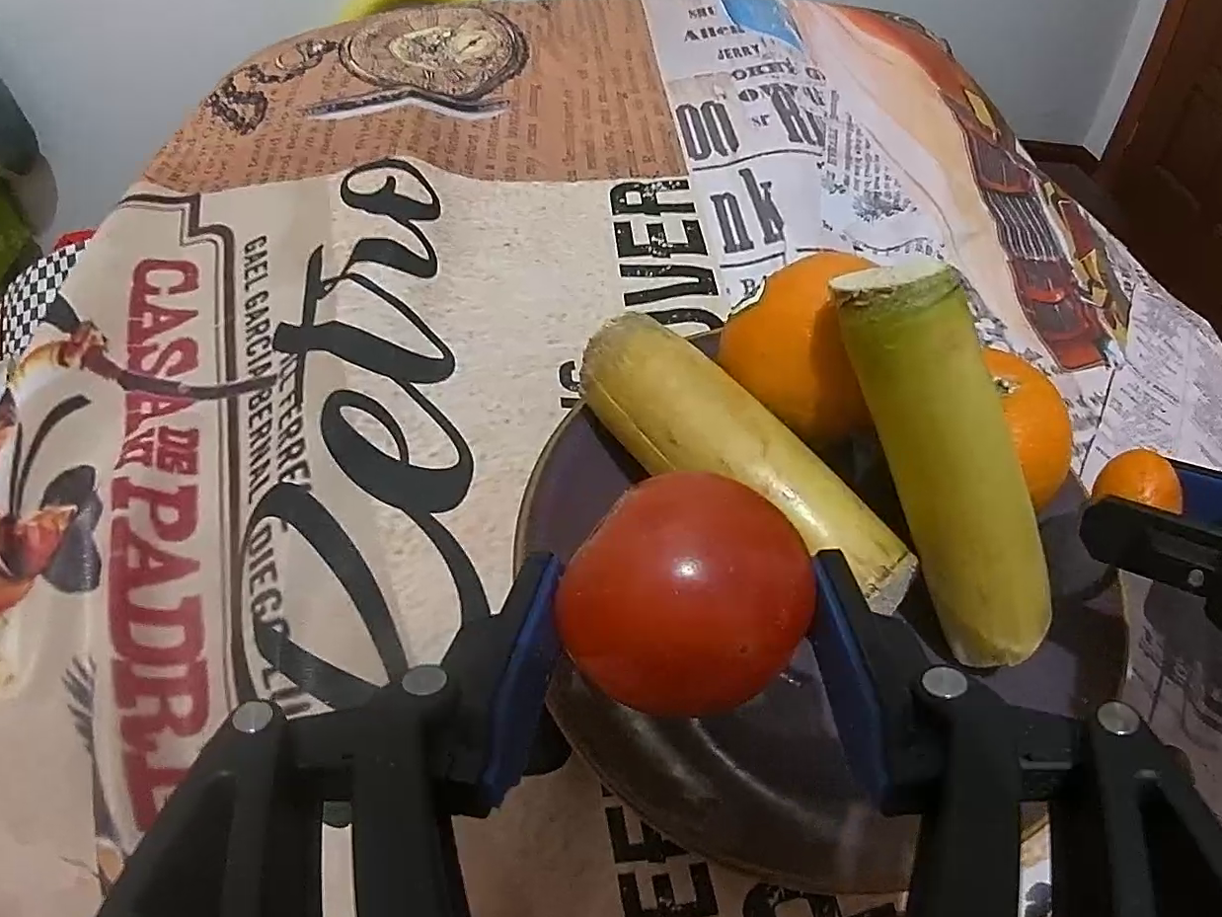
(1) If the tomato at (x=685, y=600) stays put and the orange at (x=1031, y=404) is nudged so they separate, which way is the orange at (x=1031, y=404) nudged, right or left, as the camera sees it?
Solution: Right
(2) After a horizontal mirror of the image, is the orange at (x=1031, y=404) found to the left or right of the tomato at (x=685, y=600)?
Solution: Left
